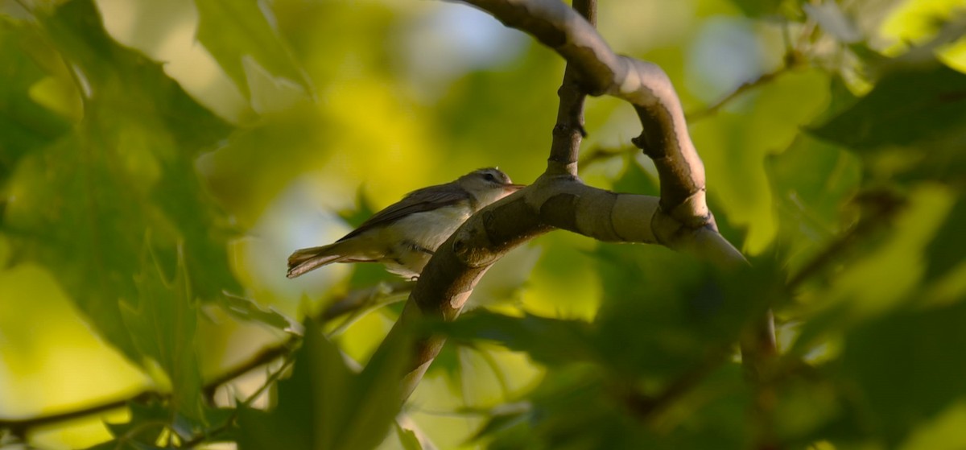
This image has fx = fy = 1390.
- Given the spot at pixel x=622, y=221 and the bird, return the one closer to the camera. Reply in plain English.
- The spot at pixel x=622, y=221 is in front.
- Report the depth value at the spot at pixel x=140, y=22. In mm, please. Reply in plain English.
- 623mm or so.
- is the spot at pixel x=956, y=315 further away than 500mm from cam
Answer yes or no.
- No.
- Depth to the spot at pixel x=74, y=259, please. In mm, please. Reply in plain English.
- About 491mm from the camera.
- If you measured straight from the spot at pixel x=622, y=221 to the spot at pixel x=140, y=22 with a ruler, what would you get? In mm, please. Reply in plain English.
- Approximately 323mm.
